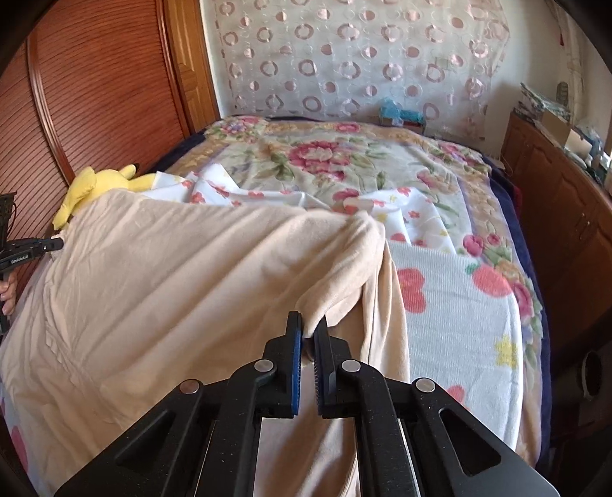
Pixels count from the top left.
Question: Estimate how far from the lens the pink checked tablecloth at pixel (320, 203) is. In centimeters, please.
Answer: No pink checked tablecloth in view, so I can't say.

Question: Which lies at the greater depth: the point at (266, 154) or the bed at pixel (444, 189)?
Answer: the point at (266, 154)

